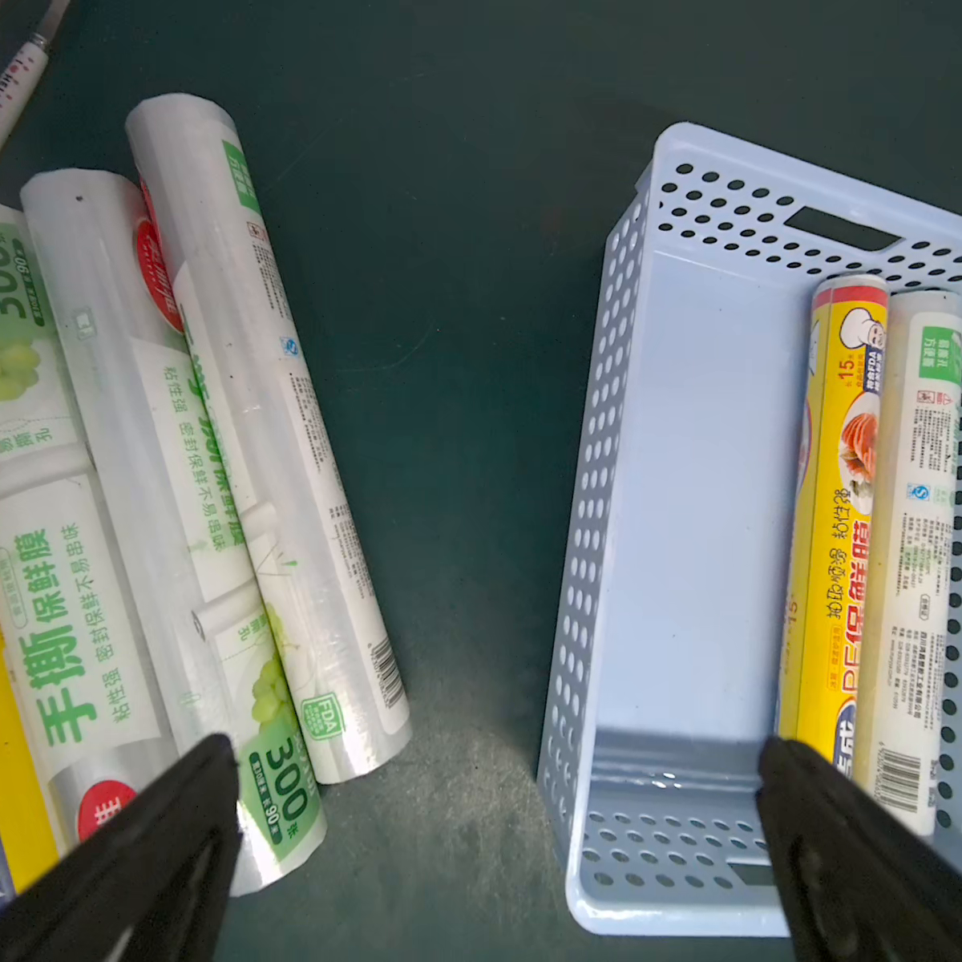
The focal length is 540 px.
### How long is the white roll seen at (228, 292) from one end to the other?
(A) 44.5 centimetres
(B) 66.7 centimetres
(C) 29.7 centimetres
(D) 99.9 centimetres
C

